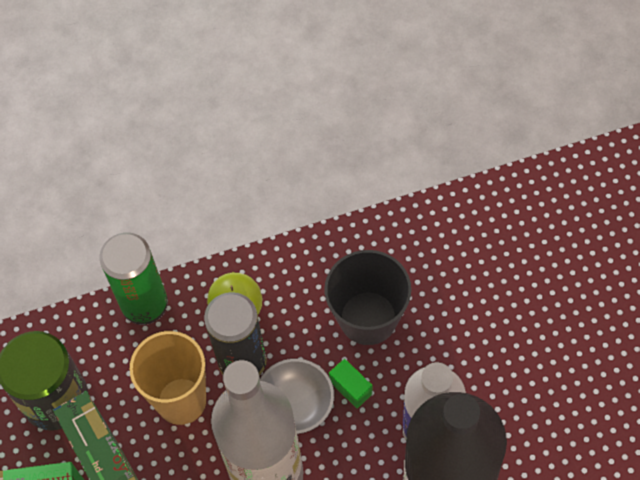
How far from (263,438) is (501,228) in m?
0.45

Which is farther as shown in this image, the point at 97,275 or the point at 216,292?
the point at 97,275

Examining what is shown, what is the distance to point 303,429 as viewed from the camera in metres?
1.39

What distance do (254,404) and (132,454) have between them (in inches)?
12.09

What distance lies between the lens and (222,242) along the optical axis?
2.42m

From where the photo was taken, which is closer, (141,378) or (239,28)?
(141,378)

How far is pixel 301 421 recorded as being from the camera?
1412 mm

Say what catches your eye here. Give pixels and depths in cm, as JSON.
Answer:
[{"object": "cup", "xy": [171, 376], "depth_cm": 142.9}, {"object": "can", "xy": [134, 278], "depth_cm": 135.9}]

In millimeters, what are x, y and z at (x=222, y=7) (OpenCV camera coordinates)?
(-195, -465, 2645)

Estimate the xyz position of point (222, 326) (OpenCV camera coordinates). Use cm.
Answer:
(-9.7, 8.6, 132.4)

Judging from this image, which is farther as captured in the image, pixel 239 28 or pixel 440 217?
pixel 239 28

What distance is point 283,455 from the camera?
4.071 feet

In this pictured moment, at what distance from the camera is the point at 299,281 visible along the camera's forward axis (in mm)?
1488

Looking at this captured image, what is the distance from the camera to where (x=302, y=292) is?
1482mm

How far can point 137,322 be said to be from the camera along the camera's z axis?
146.3cm

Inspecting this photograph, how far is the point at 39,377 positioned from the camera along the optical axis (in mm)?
1333

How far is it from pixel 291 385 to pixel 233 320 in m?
0.14

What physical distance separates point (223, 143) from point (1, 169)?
16.63 inches
